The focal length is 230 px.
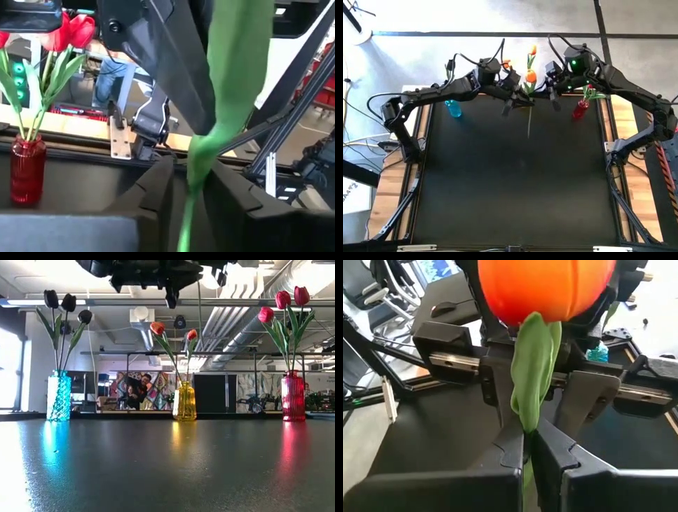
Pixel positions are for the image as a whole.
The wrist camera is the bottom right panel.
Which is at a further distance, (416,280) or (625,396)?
(416,280)

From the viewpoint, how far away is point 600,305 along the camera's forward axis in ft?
0.428

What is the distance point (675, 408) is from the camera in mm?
473

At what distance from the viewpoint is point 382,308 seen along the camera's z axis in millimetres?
2528

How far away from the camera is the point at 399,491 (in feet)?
0.116

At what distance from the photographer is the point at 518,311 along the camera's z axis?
8.5 centimetres

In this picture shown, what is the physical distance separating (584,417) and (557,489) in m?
0.083

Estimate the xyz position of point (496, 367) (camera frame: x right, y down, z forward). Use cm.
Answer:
(-0.8, -1.1, 14.1)

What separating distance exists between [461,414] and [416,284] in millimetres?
2718

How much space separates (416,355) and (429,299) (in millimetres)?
653

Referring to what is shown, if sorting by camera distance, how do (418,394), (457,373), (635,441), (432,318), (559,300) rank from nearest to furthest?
(559,300) < (457,373) < (635,441) < (418,394) < (432,318)

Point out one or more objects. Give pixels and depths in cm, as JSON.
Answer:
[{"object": "leaf", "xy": [532, 372], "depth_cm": 8.8}]

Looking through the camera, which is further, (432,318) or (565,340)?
(432,318)

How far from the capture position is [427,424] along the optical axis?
65.8 centimetres

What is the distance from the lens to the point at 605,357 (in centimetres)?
49.9

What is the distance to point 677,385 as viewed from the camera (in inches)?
5.54

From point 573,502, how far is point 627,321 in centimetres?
244.0

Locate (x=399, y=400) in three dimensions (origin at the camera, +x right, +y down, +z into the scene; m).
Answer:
(-0.378, 0.049, 0.766)
